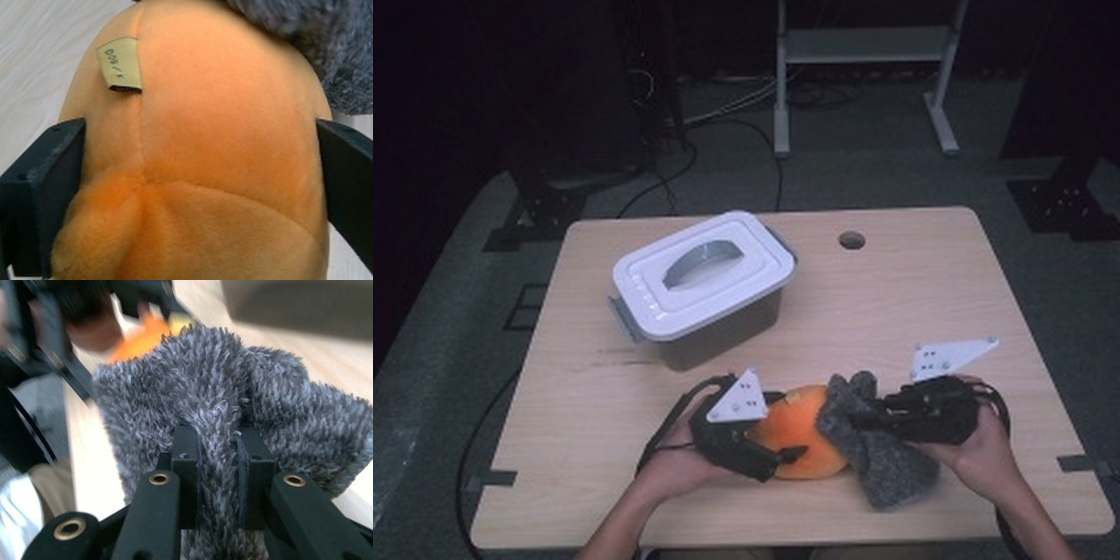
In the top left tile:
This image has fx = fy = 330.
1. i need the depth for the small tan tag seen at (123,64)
The depth at the small tan tag seen at (123,64) is 3.3 in.
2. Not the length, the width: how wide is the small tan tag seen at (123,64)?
The real width of the small tan tag seen at (123,64) is roughly 0.4 in.
